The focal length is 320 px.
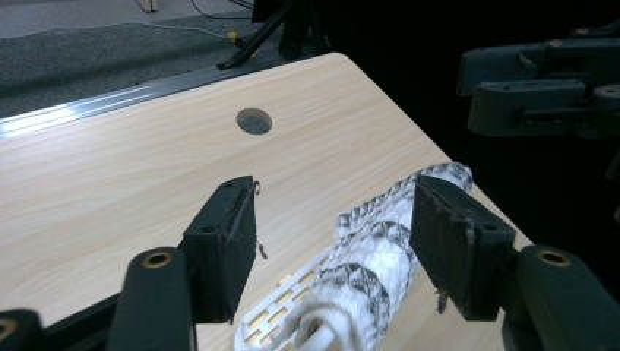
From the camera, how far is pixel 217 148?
393 mm

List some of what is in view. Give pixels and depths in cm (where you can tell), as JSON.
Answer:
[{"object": "rolled cloth", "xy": [380, 247], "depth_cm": 15.6}, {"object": "basket", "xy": [282, 310]}]

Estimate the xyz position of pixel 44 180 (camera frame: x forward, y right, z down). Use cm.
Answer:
(31.2, -26.3, 0.6)

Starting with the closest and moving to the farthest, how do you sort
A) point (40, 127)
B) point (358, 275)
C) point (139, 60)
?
point (358, 275) < point (40, 127) < point (139, 60)

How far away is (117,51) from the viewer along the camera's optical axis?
1.238 meters

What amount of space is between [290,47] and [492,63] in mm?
1382

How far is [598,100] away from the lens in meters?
0.130

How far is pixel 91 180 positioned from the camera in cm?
32.6

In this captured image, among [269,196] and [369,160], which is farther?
[369,160]

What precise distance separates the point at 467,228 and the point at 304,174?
0.341 meters

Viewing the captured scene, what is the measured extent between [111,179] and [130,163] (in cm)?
2.7

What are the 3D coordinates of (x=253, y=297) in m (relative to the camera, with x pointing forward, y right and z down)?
(0.309, -0.054, 0.120)

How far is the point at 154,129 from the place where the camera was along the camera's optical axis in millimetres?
381

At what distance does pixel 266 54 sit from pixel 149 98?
580mm

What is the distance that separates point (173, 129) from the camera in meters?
0.389

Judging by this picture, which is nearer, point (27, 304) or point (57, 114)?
point (27, 304)

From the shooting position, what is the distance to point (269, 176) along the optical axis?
0.392m

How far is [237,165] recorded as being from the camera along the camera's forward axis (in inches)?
15.24
